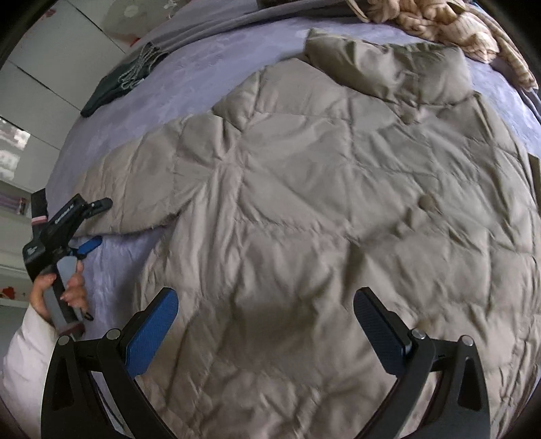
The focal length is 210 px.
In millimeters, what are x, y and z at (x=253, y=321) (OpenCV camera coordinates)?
(-8, 69, 145)

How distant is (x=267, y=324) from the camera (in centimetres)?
14.0

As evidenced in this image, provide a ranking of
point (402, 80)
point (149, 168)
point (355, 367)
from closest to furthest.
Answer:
point (355, 367) < point (402, 80) < point (149, 168)

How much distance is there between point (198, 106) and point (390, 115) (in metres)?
0.27

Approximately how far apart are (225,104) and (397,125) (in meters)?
0.20

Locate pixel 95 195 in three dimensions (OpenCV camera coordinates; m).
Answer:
(-0.303, -0.063, 0.277)

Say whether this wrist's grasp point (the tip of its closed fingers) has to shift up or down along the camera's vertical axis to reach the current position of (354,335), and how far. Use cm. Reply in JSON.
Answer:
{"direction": "down", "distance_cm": 3.3}

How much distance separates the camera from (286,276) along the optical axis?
15.2 cm

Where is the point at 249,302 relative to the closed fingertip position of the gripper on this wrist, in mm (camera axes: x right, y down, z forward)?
(-13, 19, 26)

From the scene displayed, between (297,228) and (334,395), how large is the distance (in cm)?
13.3

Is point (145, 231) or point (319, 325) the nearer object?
point (319, 325)

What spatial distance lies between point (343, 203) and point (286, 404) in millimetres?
168

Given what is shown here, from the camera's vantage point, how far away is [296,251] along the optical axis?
0.16 meters

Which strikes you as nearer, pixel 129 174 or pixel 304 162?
pixel 304 162

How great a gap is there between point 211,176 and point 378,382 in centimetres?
23.0

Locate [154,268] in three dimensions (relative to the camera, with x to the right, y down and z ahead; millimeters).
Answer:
(-114, 39, 192)

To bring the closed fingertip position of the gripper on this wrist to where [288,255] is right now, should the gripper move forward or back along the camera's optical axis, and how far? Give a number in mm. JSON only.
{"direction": "forward", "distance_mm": 29}

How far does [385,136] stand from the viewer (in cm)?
16.8

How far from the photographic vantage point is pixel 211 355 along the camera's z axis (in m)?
0.15

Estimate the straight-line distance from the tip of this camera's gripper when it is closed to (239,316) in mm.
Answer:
45

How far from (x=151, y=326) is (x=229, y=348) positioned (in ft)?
0.30

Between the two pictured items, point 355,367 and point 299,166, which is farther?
point 299,166

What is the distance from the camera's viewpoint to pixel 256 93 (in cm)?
20.4

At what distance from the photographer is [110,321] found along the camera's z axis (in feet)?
0.75

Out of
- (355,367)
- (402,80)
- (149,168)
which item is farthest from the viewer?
(149,168)

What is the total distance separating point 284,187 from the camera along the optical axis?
180 mm

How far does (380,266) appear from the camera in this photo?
131 millimetres
